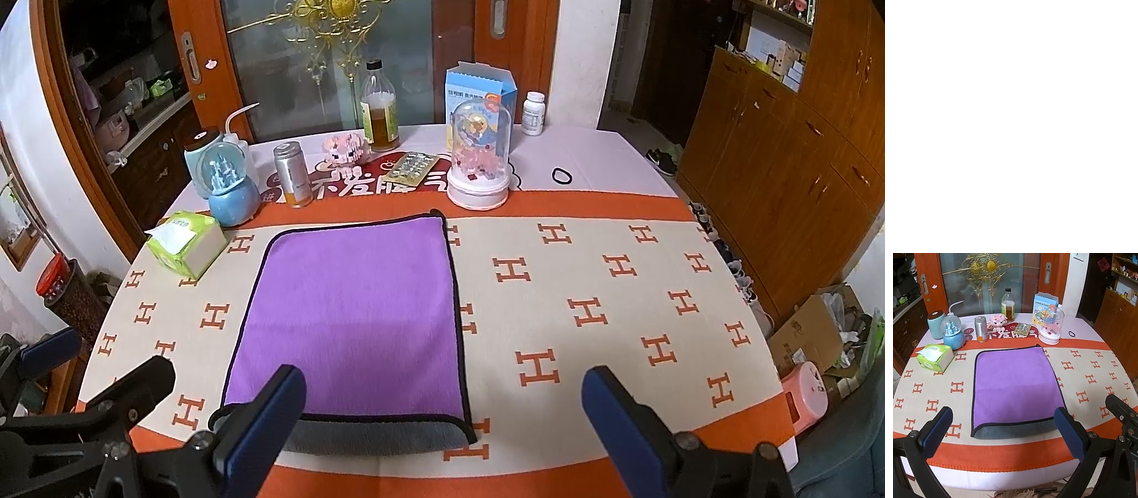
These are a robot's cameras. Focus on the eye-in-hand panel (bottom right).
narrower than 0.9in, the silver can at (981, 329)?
nope

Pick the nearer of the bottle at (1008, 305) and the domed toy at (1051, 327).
the domed toy

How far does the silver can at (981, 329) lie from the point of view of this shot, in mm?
500mm

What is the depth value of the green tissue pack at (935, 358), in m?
0.405m

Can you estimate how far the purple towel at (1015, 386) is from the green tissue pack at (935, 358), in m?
0.306m

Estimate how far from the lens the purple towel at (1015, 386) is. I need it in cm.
40.1cm

